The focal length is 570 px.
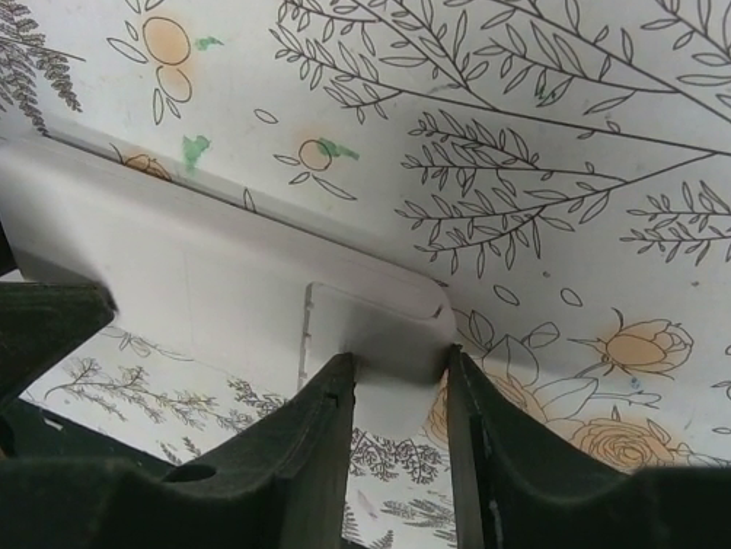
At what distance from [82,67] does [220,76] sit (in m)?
0.04

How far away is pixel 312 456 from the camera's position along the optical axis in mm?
82

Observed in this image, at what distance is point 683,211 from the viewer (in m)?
0.11

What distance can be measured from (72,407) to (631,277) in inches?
10.10

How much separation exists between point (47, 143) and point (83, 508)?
6.25 inches

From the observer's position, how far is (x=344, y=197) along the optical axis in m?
0.14

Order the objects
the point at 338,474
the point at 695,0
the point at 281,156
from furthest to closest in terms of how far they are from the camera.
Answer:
the point at 281,156
the point at 338,474
the point at 695,0

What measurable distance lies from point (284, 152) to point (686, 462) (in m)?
0.13

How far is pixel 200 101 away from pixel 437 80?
2.41 inches

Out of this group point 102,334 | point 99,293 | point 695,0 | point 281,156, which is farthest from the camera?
point 102,334

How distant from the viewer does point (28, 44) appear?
0.15 metres

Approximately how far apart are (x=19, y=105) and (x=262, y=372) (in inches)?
4.05

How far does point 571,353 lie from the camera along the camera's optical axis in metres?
0.14

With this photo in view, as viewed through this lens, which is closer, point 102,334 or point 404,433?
point 404,433

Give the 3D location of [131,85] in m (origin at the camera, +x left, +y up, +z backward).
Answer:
(0.059, 0.048, -0.149)

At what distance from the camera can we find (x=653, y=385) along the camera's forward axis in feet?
0.45

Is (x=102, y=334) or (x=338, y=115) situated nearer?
(x=338, y=115)

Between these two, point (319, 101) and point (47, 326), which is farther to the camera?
point (47, 326)

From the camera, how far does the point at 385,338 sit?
0.14m

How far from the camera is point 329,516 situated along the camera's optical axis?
0.10 metres

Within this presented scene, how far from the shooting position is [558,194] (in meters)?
0.12

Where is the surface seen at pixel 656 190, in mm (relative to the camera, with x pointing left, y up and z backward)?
(-58, 17, -110)

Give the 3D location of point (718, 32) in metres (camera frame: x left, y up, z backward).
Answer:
(-0.058, 0.040, -0.091)
